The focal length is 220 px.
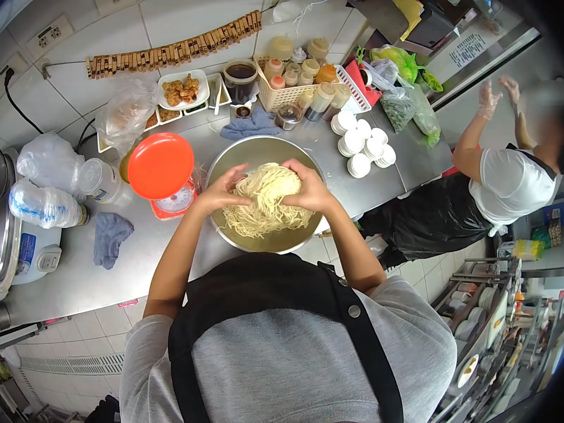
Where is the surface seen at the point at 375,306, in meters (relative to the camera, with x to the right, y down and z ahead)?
(0.122, 0.121, 0.241)

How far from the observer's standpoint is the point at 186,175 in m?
0.444

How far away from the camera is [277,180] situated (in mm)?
406

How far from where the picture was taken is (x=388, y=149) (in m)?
0.675

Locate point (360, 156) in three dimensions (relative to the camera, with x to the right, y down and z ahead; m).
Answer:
(0.260, -0.178, 0.666)

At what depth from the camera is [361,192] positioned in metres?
0.716

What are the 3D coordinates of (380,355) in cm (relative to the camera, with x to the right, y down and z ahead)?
(10.1, 14.2, 16.5)

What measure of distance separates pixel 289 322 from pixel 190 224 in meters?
0.271

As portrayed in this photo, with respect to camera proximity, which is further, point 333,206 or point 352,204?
point 352,204

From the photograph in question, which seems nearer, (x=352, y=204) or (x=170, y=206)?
(x=170, y=206)

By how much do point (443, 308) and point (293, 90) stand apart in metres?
2.033

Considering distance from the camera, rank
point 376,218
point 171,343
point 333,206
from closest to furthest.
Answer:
point 171,343, point 333,206, point 376,218

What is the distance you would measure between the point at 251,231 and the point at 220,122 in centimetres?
36.4

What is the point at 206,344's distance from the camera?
0.600 ft

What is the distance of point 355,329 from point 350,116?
66.5 centimetres

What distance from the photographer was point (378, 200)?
2.420 feet

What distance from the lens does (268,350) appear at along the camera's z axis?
0.570ft

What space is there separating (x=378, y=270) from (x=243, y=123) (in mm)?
544

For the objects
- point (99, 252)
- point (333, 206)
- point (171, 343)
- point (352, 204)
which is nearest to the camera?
point (171, 343)

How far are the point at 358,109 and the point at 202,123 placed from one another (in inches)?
23.26

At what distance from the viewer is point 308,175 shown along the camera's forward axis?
1.353 ft

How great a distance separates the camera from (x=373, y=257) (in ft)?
1.305

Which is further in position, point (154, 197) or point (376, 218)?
point (376, 218)
